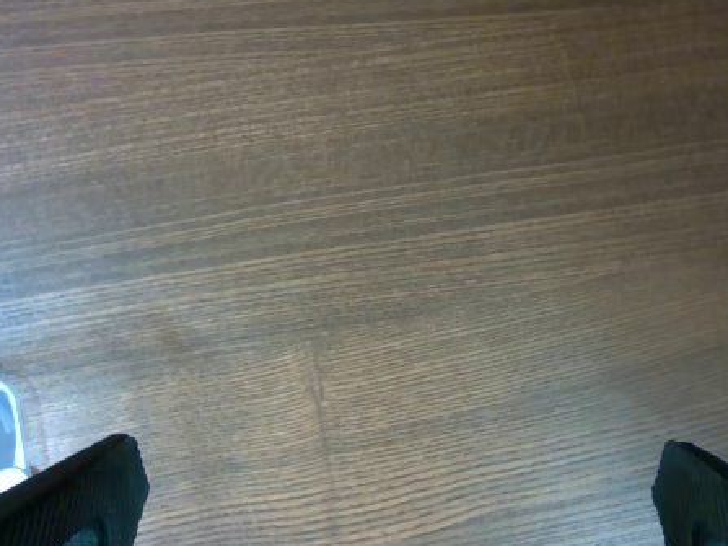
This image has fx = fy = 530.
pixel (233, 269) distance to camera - 0.267 m
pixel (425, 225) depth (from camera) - 0.273 m
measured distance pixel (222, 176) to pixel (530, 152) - 0.163 m
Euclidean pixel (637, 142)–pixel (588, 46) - 0.063 m
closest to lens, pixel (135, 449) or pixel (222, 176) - pixel (135, 449)
